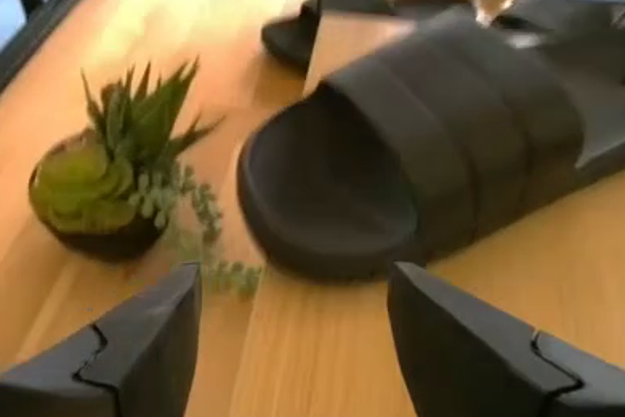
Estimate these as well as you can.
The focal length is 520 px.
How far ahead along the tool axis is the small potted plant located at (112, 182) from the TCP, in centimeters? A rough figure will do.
22
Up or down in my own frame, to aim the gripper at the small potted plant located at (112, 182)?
down
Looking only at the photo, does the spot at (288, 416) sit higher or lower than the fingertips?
lower
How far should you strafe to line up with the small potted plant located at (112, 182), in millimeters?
left by 101
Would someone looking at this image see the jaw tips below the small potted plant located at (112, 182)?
yes
